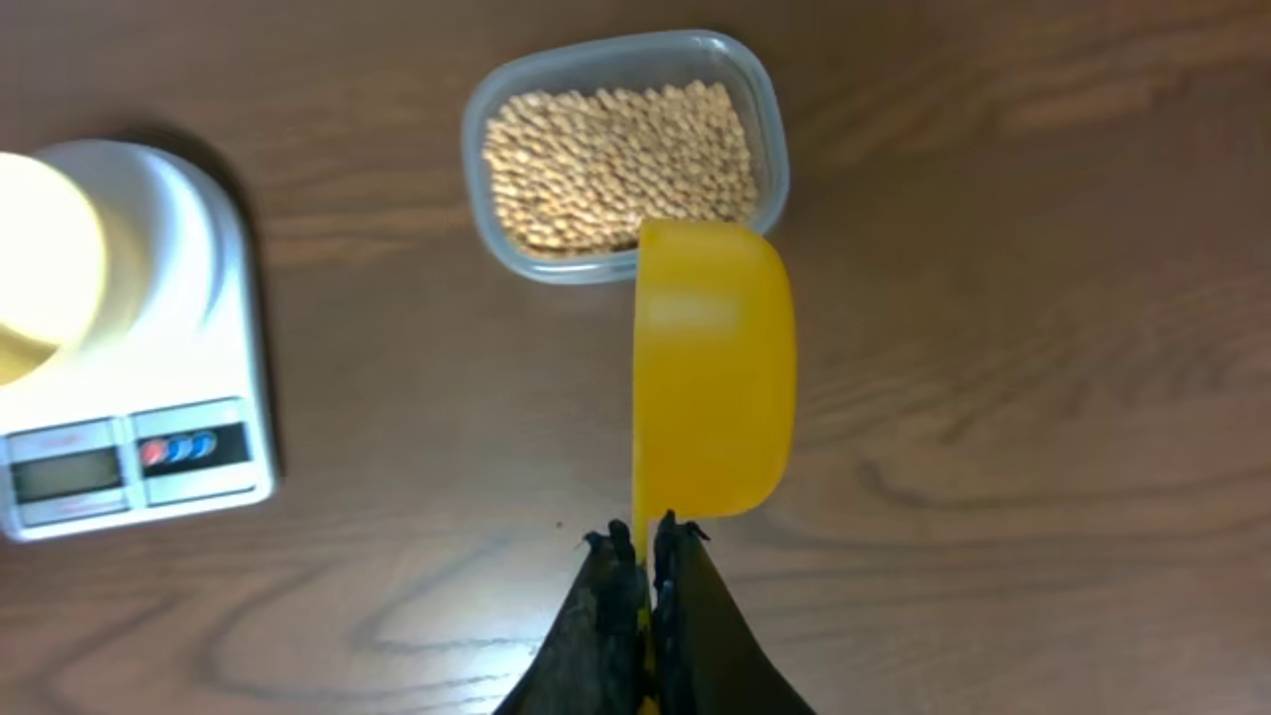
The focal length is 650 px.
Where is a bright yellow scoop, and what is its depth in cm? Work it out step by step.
Pixel: (711, 390)
Endpoints: (633, 391), (794, 392)
Size in pixels = sqrt((794 - 633)^2 + (392 - 391)^2) = 161 px
True size ≈ 2.8 cm
Depth = focal length * true size / size in pixels = 650 * 2.8 / 161 = 11.3 cm
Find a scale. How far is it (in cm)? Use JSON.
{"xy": [134, 426], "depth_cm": 36.7}
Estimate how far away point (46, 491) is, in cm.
36.7
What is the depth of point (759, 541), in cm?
37.6
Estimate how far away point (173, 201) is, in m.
0.361
